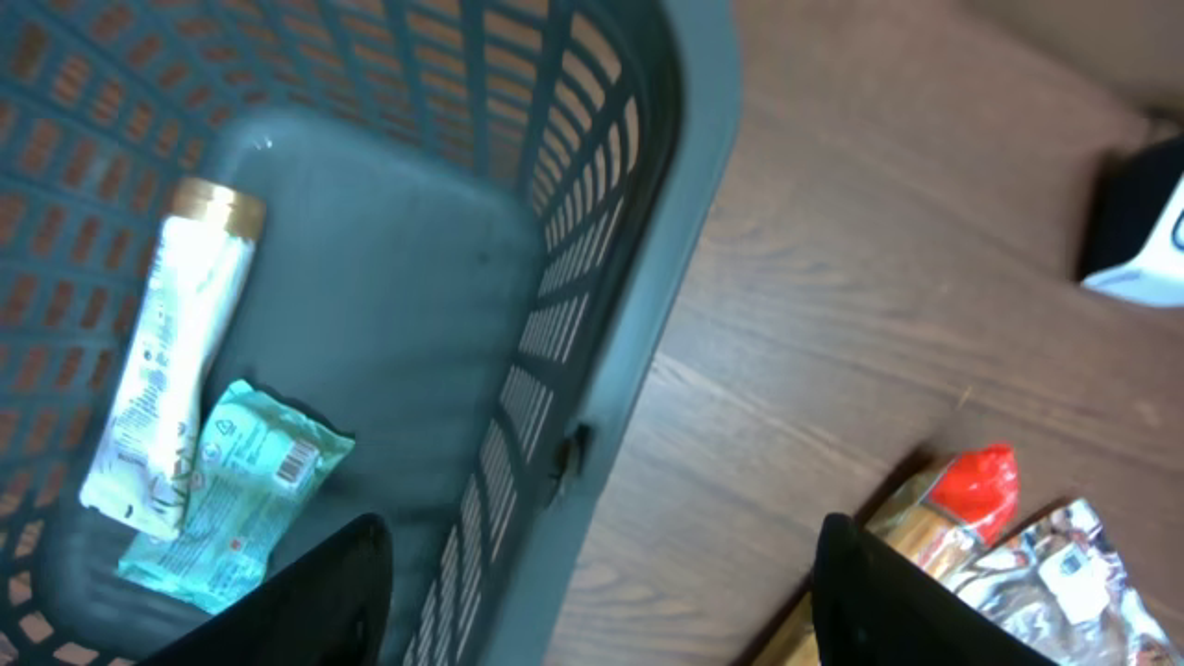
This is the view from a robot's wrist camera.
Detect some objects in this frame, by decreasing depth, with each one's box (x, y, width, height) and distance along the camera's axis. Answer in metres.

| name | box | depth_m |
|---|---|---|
| gray plastic basket | [0, 0, 738, 664] | 0.417 |
| green tissue packet | [117, 381, 238, 233] | 0.370 |
| white tube | [80, 178, 185, 362] | 0.352 |

